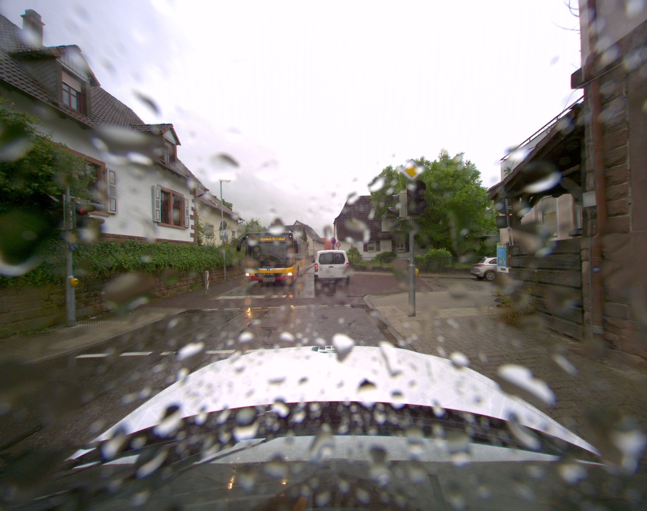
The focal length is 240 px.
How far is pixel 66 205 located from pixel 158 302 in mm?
4117

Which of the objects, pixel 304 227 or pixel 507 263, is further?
pixel 304 227

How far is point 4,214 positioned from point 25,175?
0.93 metres

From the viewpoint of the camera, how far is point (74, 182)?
5.22 meters

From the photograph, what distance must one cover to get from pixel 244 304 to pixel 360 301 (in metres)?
3.98

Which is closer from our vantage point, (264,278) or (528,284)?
(528,284)

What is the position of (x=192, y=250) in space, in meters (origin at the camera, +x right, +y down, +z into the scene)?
(-6.81, -0.19, 12.12)

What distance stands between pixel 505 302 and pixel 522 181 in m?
2.48

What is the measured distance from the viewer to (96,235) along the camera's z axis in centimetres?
740

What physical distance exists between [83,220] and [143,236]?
625 centimetres

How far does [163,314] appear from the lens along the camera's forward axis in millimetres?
7086

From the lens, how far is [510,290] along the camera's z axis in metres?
5.25

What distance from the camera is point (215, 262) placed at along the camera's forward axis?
45.6 ft

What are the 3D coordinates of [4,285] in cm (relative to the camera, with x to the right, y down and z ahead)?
(-663, 63, 496)

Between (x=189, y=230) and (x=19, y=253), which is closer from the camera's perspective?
(x=19, y=253)

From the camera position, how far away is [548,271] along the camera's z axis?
4.07 m

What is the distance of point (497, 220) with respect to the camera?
6293 mm

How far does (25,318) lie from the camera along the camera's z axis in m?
5.18

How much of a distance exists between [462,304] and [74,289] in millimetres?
10040

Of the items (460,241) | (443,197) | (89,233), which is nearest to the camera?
(89,233)

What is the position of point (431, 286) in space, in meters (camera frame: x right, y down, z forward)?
(5.32, 1.63, 12.39)

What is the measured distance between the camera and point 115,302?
24.1 feet

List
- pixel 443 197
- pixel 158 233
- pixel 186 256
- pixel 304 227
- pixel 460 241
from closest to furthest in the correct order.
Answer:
pixel 186 256, pixel 158 233, pixel 443 197, pixel 460 241, pixel 304 227
